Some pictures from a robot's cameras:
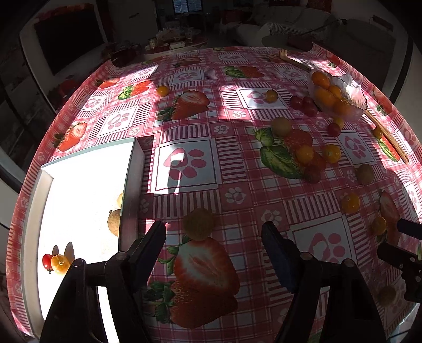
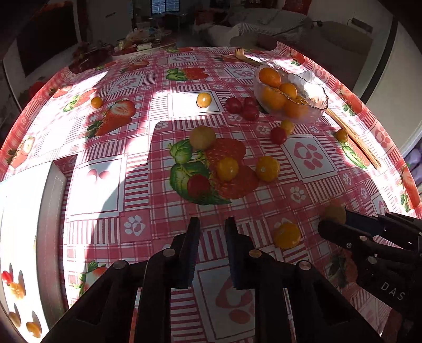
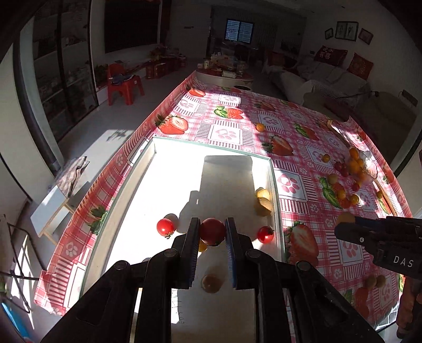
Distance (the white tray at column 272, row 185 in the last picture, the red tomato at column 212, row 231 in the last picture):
156 millimeters
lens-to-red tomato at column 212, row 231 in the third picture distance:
112 millimeters
